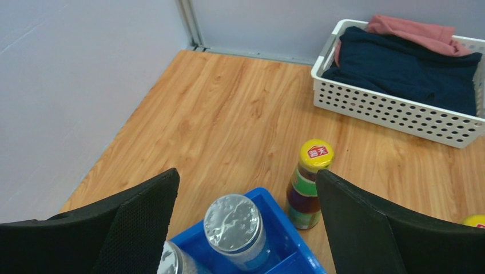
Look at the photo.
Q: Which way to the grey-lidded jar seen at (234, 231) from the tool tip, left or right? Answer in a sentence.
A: Aligning the TCP with the grey-lidded jar seen at (234, 231) requires a shift to the left.
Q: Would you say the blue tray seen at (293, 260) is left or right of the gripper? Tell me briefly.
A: The blue tray lies to the gripper's right.
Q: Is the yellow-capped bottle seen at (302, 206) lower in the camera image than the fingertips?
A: Yes.
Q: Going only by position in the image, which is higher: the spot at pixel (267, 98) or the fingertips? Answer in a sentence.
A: The spot at pixel (267, 98) is higher in the image.
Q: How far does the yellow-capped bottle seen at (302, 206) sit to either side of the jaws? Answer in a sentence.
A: To be in line with the yellow-capped bottle seen at (302, 206), the fingertips should slide 6.7 centimeters to the right.
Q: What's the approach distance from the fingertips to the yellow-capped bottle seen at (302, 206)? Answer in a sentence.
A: Only counting the approach direction, the yellow-capped bottle seen at (302, 206) is forward of the fingertip plane by 4.8 centimeters.
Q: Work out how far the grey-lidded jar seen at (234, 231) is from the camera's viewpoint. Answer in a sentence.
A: The estimated depth of the grey-lidded jar seen at (234, 231) from the camera is 23.6 centimeters.
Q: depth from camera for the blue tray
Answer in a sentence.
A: The camera is separated from the blue tray by 30.3 centimeters.
